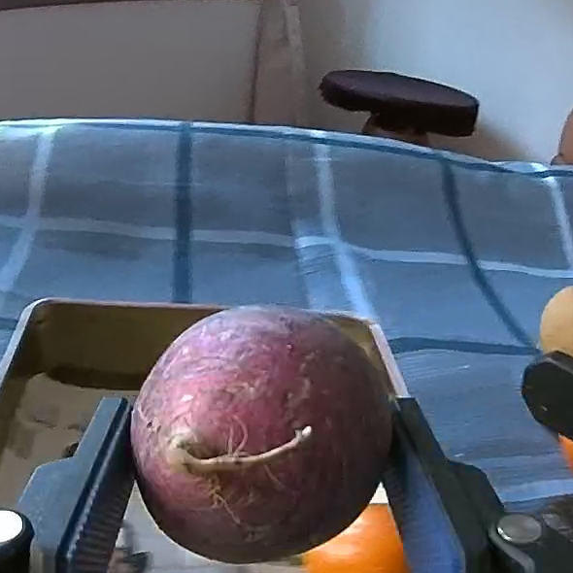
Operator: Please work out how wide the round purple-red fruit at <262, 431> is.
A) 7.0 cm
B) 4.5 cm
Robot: B
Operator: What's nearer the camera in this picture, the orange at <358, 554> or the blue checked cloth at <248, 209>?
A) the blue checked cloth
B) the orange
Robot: B
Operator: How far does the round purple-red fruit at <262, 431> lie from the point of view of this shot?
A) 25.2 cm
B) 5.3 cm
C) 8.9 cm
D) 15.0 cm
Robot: C
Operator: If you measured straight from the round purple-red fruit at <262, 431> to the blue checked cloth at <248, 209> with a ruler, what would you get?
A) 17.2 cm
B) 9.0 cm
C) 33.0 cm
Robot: C
